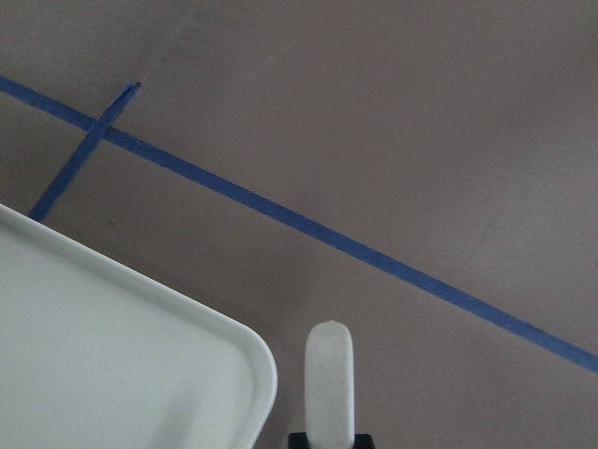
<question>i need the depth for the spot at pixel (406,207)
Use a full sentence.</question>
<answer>The camera depth at the spot at pixel (406,207) is 28.5 cm.</answer>
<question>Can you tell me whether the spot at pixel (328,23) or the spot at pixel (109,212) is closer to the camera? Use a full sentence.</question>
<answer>For the spot at pixel (328,23) versus the spot at pixel (109,212), closer to the camera is the spot at pixel (109,212).</answer>
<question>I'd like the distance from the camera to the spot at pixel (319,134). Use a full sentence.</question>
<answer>From the viewpoint of this photo, the spot at pixel (319,134) is 29.4 cm away.</answer>
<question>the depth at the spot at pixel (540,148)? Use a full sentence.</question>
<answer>The estimated depth of the spot at pixel (540,148) from the camera is 30.8 cm.</answer>
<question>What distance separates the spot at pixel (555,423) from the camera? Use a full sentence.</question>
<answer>Looking through the camera, the spot at pixel (555,423) is about 25.2 cm away.</answer>
